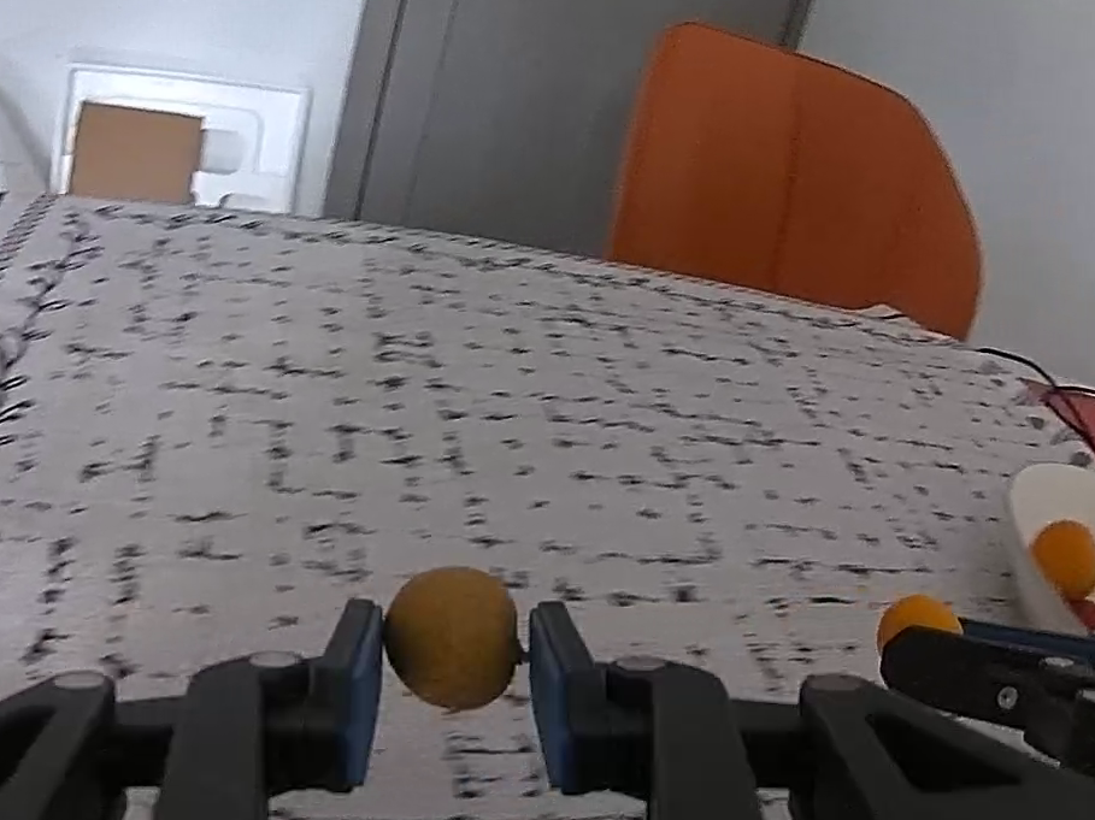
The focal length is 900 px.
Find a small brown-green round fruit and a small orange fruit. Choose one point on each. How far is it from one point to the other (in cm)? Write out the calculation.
Small brown-green round fruit: pixel (453, 619), depth ≈ 14.8 cm
Small orange fruit: pixel (1069, 560), depth ≈ 32.5 cm
Gap in the image plane ≈ 26.9 cm
Depth gap = 32.5 - 14.8 = 17.7 cm
Distance = sqrt(gap in the image plane^2 + depth gap^2) = sqrt(26.9^2 + 17.7^2) = 32.2 cm
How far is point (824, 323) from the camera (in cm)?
57.8
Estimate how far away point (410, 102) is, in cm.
166.7
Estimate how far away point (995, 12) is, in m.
1.16
